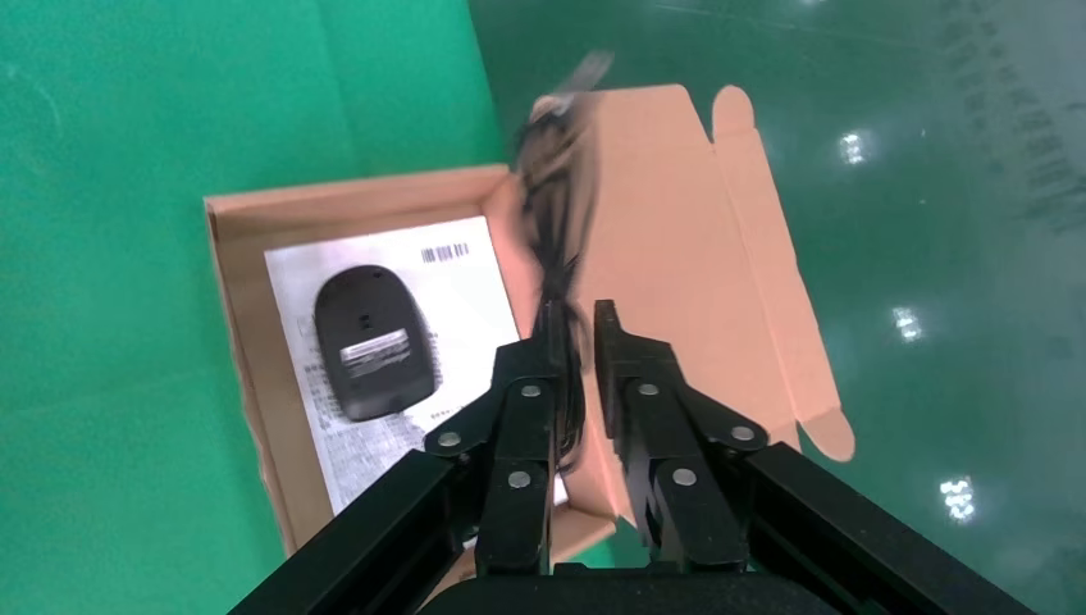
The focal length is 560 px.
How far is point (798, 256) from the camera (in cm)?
46.9
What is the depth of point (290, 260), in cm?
32.8
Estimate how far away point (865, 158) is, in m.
0.553
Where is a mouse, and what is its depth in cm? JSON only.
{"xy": [368, 317], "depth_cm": 33.1}
